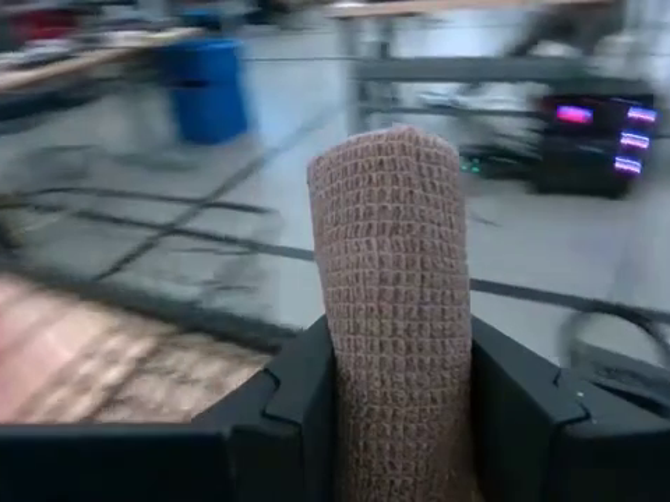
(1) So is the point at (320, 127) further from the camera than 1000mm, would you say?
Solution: yes
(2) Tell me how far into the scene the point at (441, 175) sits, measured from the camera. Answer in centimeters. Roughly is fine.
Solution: approximately 8cm
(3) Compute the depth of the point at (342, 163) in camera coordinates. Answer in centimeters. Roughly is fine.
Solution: approximately 8cm
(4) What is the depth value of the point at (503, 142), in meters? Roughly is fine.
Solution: approximately 2.53m
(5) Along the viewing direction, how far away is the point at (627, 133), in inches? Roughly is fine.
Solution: approximately 80in
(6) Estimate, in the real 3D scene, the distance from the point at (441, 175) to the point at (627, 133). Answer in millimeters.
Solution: approximately 2402mm
